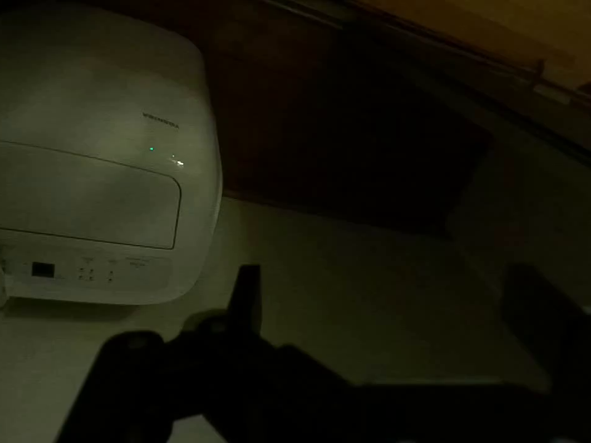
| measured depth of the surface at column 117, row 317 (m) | 0.669 |
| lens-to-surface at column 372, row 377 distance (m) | 0.734 |
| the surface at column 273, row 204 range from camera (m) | 1.132 |
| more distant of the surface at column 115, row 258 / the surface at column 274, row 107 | surface at column 274, row 107 |
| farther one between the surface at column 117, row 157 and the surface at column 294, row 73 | surface at column 294, row 73 |
